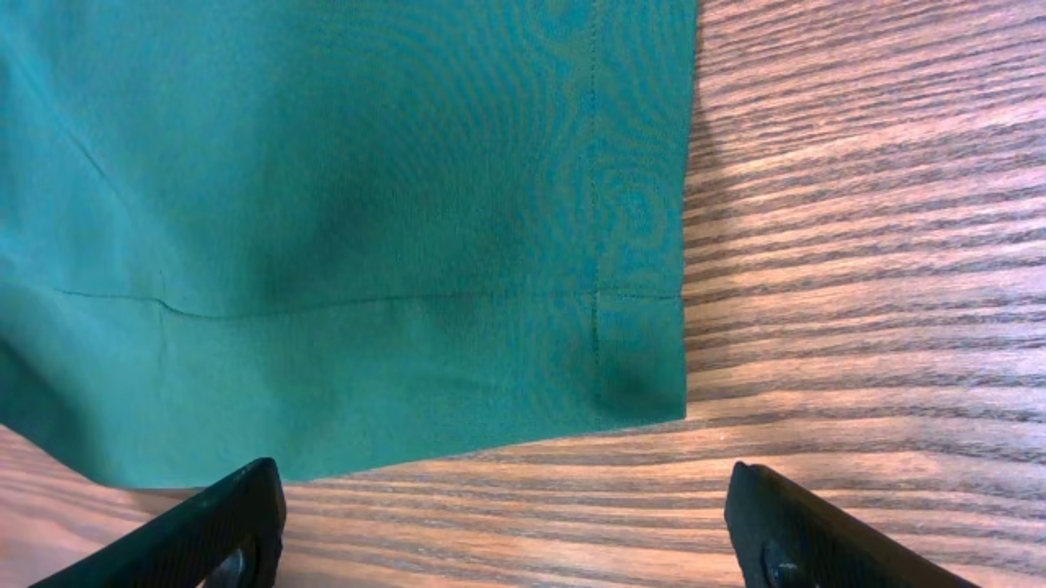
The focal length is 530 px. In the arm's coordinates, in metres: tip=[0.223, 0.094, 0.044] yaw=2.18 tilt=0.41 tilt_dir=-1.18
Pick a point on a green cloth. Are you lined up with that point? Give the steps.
Green cloth: pixel (344, 193)
Where the gripper would land: (597, 362)
Offset right in the picture ≈ -0.074 m
Offset up in the picture ≈ 0.041 m
Picture right, in the arm's axes = (cos(yaw), sin(yaw)) = (cos(2.18), sin(2.18)) = (-0.572, 0.820)
Picture up, in the arm's axes = (-sin(yaw), cos(yaw)) = (-0.820, -0.572)
Move = offset right × picture right + offset up × picture up = -0.074 × (-0.572, 0.820) + 0.041 × (-0.820, -0.572) = (0.009, -0.084) m
Target = tip + move = (0.223, 0.094) + (0.009, -0.084) = (0.232, 0.010) m
Distance to move = √(0.009² + (-0.084)²) = 0.084 m
Lined up (within 0.02 m)? 0.084 ≥ 0.02, so no
